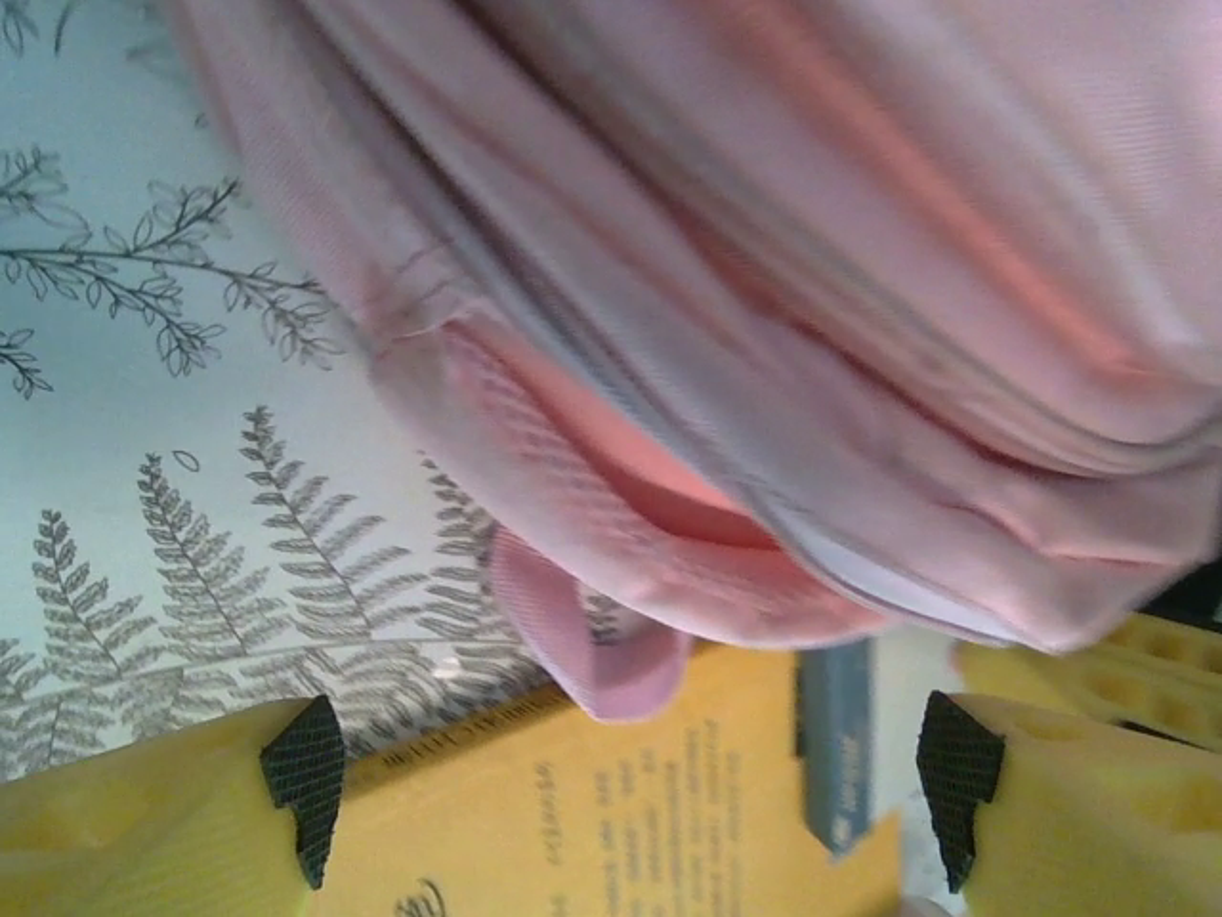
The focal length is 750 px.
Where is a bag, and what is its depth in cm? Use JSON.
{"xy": [680, 444], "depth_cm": 12.1}
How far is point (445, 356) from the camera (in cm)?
12.2
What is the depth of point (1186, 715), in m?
0.159
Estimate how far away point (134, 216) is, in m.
0.123
